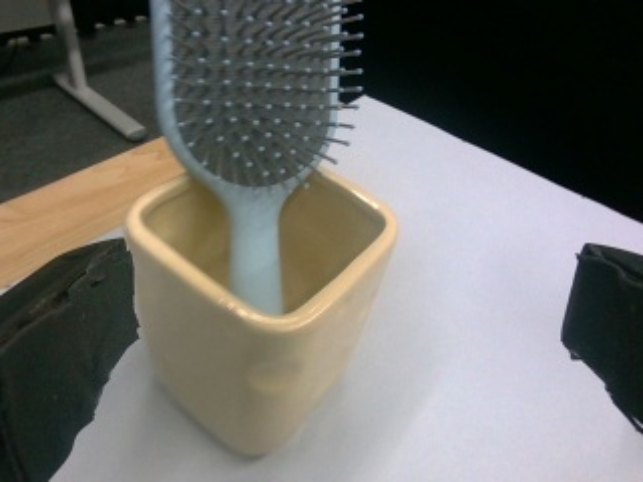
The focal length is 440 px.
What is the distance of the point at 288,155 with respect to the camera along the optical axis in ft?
0.563

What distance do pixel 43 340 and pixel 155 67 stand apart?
119 millimetres

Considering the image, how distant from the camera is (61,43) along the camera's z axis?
4.633ft

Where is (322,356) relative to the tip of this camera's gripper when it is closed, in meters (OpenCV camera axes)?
(-0.006, 0.035, 0.047)

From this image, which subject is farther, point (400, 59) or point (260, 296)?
point (400, 59)

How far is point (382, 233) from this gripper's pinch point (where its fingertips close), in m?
0.057

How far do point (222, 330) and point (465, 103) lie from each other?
73.0cm

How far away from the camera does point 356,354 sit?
25.7 cm

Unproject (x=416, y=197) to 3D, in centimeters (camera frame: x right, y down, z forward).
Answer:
(8.1, -3.7, 37.6)

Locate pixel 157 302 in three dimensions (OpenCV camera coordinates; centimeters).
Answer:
(-6.0, 2.3, 15.9)

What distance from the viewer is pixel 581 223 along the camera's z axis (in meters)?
0.388

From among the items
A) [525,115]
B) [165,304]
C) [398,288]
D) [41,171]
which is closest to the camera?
[165,304]

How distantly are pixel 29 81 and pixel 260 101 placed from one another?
6.007ft

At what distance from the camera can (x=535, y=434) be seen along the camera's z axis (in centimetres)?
23.9

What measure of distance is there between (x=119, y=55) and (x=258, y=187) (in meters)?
1.966

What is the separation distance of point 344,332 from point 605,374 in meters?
0.102

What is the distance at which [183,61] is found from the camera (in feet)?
0.487

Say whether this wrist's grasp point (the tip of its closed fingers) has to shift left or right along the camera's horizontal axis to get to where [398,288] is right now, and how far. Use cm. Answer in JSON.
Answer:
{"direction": "right", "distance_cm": 4.6}

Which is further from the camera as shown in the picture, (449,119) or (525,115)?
(449,119)

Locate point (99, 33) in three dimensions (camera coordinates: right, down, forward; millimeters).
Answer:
(-994, -931, 1908)

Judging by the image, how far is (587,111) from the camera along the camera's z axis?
643mm

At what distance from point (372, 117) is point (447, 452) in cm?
34.0

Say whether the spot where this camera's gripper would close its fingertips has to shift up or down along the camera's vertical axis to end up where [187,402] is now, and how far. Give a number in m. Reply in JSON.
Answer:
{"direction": "down", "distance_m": 0.067}

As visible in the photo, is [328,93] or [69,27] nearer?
[328,93]

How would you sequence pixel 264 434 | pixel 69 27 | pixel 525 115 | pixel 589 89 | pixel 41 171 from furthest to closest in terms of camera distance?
pixel 69 27 → pixel 41 171 → pixel 525 115 → pixel 589 89 → pixel 264 434

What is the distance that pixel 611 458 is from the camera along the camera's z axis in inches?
9.33

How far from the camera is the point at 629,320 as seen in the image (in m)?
0.075
